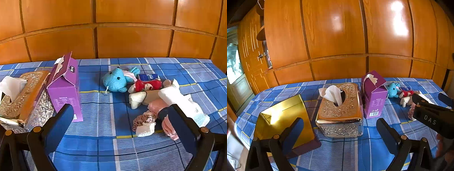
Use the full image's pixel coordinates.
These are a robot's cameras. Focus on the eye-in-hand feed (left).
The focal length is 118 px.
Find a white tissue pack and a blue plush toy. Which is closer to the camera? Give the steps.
White tissue pack: pixel (184, 104), depth ≈ 24.1 cm
Blue plush toy: pixel (116, 79), depth ≈ 34.5 cm
Depths: 24.1 < 34.5
Closer to the camera: white tissue pack
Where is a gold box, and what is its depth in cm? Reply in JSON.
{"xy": [23, 99], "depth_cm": 17.0}
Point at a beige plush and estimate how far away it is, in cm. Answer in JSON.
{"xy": [138, 99], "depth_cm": 30.3}
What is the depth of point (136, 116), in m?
0.291
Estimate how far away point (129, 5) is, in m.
0.452
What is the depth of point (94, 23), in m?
0.480
